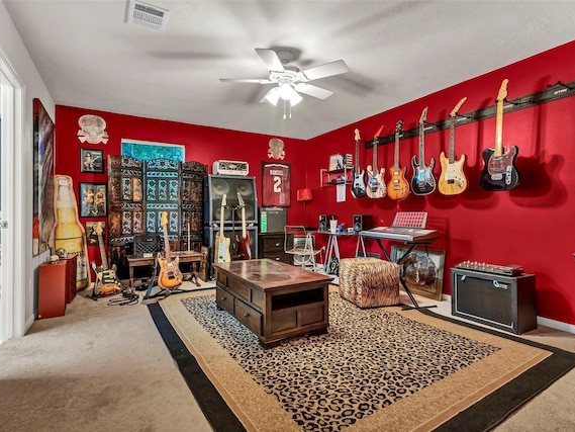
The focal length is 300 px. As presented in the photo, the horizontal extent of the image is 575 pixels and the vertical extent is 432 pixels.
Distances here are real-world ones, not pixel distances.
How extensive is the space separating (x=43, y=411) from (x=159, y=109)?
155 inches

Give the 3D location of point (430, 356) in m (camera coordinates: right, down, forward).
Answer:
(1.06, 1.05, 2.28)

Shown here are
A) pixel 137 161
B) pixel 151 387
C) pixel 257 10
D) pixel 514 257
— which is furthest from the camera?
pixel 137 161

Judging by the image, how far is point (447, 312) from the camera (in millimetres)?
3356

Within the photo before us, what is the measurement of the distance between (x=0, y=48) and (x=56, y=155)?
97.6 inches

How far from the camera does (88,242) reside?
4.33 metres

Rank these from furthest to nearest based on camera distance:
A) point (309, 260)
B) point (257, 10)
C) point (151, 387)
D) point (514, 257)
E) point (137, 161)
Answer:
point (309, 260) > point (137, 161) > point (514, 257) > point (257, 10) > point (151, 387)

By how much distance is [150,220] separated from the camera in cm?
454

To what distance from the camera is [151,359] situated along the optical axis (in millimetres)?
2168

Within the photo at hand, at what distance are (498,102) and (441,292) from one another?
2.21 meters

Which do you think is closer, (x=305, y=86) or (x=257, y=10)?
(x=257, y=10)

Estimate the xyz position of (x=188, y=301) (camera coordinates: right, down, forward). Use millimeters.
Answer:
(-1197, 1032, 3540)

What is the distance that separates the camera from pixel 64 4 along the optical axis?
2.16 metres

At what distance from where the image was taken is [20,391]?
1.75m

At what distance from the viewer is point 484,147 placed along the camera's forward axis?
3.47 metres

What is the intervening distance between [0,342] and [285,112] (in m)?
4.24

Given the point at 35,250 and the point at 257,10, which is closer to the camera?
the point at 257,10

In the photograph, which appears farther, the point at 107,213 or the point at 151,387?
the point at 107,213

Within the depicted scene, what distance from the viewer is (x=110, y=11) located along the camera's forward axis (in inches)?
88.4

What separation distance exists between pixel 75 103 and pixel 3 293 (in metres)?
2.89

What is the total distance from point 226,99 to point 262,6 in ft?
6.25

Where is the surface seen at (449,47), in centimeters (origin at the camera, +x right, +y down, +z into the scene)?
(151, -159, 288)

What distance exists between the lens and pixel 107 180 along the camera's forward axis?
14.7 feet
